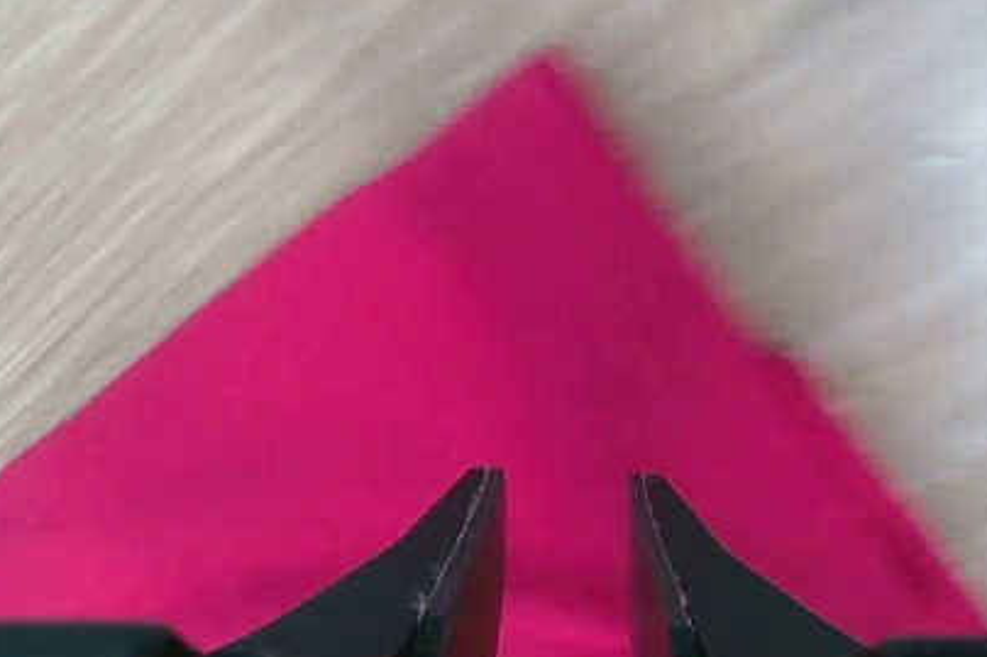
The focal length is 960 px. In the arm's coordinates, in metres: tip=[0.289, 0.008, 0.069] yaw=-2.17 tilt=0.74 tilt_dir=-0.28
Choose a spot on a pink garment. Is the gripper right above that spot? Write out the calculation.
Pink garment: pixel (494, 306)
Where the gripper would land: (636, 422)
Gap right in the image ≈ -0.031 m
Gap up in the image ≈ 0.024 m
Image right, in the arm's axes = (cos(yaw), sin(yaw)) = (cos(-2.17), sin(-2.17)) = (-0.564, -0.826)
Image up, in the arm's axes = (-sin(yaw), cos(yaw)) = (0.826, -0.564)
Move = gap right * image right + gap up * image up = -0.031 * (-0.564, -0.826) + 0.024 * (0.826, -0.564) = (0.037, 0.012) m
Goal = tip + move = (0.289, 0.008) + (0.037, 0.012) = (0.326, 0.020) m
Distance to move = sqrt(0.037^2 + 0.012^2) = 0.039 m
Lined up (within 0.02 m)? 0.039 >= 0.02, so no
